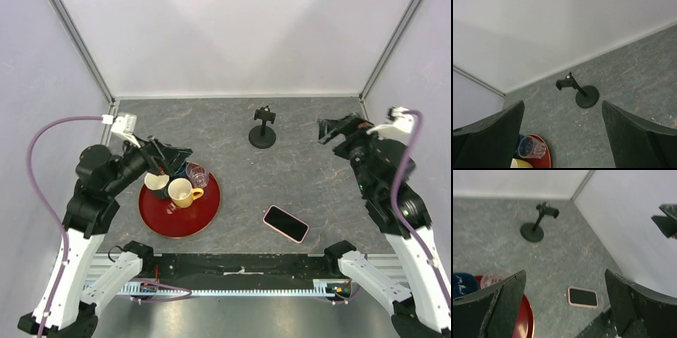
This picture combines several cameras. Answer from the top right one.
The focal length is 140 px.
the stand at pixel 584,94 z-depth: 0.608 m
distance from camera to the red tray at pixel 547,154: 0.583 m
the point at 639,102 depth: 0.496 m
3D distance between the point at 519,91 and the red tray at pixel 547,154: 0.512 m
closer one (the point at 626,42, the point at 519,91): the point at 626,42
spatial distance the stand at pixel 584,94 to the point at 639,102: 0.216 m
